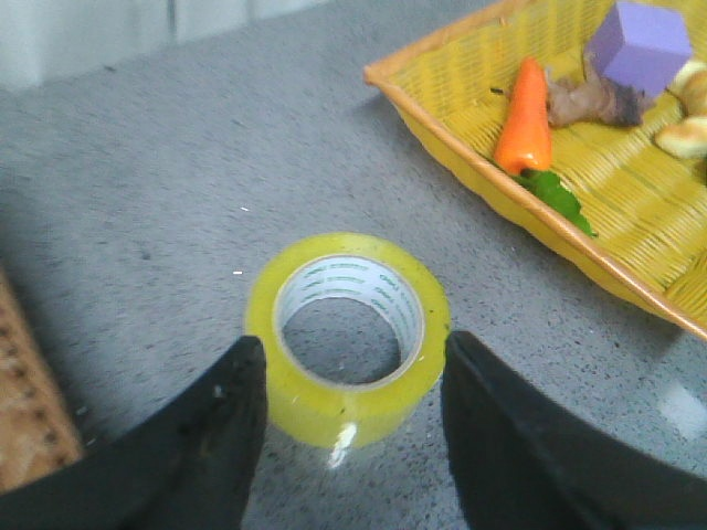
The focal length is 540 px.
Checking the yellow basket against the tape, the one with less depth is the tape.
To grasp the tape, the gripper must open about 0.106 metres.
